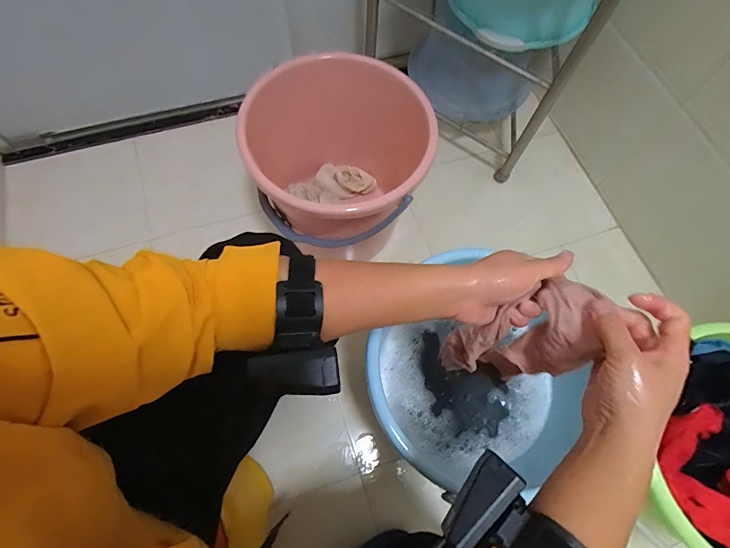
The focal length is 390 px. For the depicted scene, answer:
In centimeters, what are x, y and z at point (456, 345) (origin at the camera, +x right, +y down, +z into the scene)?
(10.2, 8.0, 43.0)

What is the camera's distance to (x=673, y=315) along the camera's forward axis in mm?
297

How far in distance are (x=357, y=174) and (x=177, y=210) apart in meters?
0.632

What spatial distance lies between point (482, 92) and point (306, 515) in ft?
3.115

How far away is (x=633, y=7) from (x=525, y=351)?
66.3 cm

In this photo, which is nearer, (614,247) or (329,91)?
(329,91)

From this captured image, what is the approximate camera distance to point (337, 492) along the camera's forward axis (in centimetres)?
71.1

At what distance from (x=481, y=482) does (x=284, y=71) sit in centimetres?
68.1

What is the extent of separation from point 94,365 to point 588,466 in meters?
0.320

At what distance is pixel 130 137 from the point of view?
3.415 ft

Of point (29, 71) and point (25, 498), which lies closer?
point (25, 498)

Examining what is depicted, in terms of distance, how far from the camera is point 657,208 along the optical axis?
814 millimetres

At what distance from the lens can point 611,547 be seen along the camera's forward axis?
9.88 inches

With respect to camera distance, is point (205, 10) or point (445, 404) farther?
point (205, 10)

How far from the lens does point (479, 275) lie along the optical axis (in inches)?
12.57

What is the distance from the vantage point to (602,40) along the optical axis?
28.07 inches

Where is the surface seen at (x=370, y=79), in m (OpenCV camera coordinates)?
(0.010, -0.389, 0.772)

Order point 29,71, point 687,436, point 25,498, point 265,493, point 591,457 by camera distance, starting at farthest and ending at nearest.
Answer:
point 29,71 → point 265,493 → point 687,436 → point 591,457 → point 25,498

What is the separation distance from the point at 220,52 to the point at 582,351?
38.61 inches

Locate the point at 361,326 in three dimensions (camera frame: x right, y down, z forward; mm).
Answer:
(-3, 44, 322)

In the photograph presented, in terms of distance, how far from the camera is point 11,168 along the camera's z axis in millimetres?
1004

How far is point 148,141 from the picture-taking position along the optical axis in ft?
3.476

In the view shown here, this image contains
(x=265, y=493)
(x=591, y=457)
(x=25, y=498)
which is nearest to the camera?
(x=25, y=498)
